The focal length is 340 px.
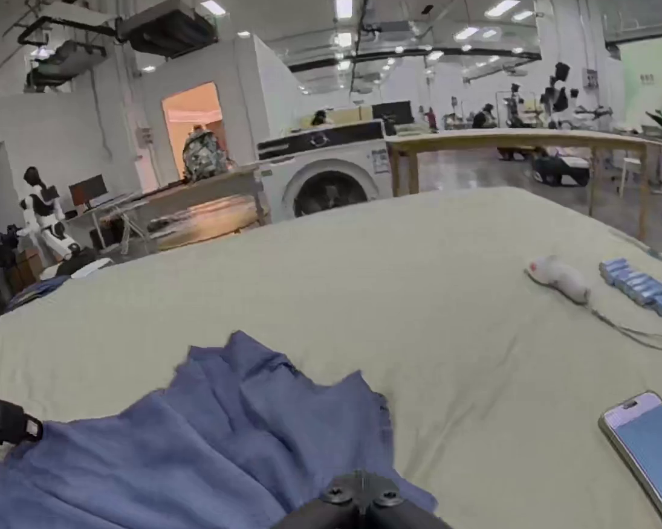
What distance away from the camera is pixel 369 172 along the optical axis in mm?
1584

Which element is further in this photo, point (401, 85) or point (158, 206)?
point (401, 85)

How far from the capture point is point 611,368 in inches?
10.46

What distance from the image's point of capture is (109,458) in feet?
0.959

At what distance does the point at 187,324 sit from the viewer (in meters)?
0.561

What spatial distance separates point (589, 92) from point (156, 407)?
23.691 ft

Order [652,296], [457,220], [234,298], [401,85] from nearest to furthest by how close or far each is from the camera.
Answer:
1. [652,296]
2. [234,298]
3. [457,220]
4. [401,85]

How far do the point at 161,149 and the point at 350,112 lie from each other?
4.200 meters

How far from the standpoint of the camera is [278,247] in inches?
34.05

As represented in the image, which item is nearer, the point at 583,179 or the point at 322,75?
the point at 583,179

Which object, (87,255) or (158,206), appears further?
(87,255)

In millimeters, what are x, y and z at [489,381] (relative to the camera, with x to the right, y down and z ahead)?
(156, 113, 300)

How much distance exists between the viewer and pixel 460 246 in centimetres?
63.8

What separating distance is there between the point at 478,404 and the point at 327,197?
1463 millimetres

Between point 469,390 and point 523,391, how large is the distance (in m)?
0.054

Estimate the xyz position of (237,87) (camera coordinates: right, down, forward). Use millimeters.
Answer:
(-1772, -3381, 5907)

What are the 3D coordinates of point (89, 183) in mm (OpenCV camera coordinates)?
(-4032, -1507, 4856)

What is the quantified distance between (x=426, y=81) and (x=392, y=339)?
27.775 feet

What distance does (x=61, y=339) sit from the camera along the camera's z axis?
62.9 cm

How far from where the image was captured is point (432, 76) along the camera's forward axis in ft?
23.627

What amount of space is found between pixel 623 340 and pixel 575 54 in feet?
22.956

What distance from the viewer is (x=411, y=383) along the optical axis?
0.326 meters

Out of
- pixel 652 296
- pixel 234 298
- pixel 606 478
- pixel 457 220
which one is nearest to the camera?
pixel 606 478
